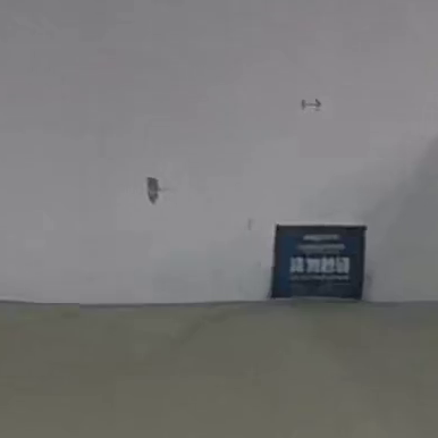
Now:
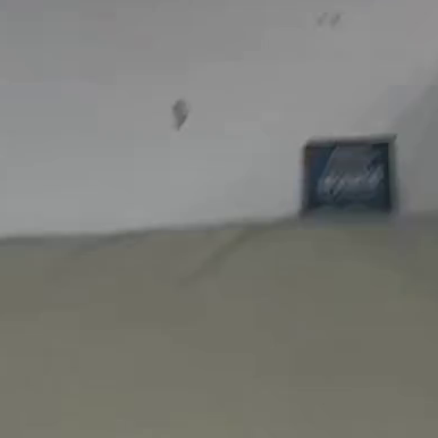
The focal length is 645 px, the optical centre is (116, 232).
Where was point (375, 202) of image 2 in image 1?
[344, 290]
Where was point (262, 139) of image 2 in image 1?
[234, 218]
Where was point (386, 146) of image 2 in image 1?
[357, 236]
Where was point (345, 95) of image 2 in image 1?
[319, 181]
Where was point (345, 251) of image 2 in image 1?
[307, 346]
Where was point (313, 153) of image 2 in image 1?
[285, 237]
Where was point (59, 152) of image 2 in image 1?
[28, 218]
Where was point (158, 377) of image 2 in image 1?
out of view
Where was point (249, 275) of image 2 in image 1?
[206, 367]
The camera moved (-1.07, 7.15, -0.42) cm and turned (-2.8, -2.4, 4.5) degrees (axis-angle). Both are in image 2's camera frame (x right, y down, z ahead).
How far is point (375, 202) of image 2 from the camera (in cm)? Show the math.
Same point in image 1: (344, 290)
Lens distortion: too large to triangulate
Depth by eye ≈ 115.4 cm
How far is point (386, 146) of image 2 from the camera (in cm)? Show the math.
Same point in image 1: (357, 236)
Lens distortion: too large to triangulate
Depth by eye ≈ 112.9 cm
